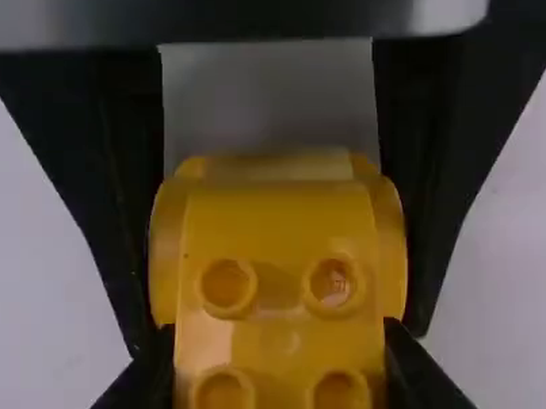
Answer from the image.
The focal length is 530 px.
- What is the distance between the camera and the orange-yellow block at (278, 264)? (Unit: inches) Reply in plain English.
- I'd estimate 3.2 inches.
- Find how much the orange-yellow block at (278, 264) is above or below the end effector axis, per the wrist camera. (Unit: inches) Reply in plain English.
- Moving 0.9 inches up aligns it.
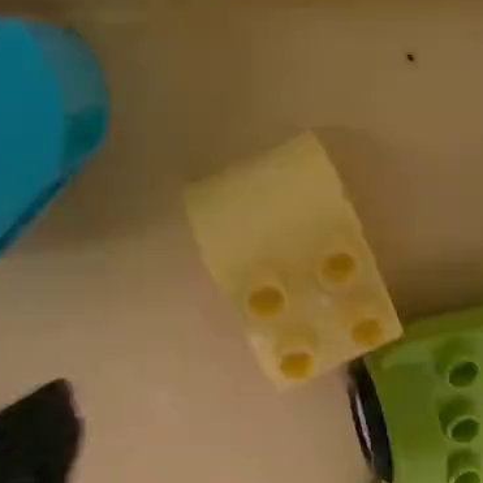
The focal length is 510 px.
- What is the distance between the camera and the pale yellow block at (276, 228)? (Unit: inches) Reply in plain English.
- I'd estimate 4.2 inches.
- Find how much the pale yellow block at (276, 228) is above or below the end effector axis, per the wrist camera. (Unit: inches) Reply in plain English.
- Moving 1.0 inches up aligns it.
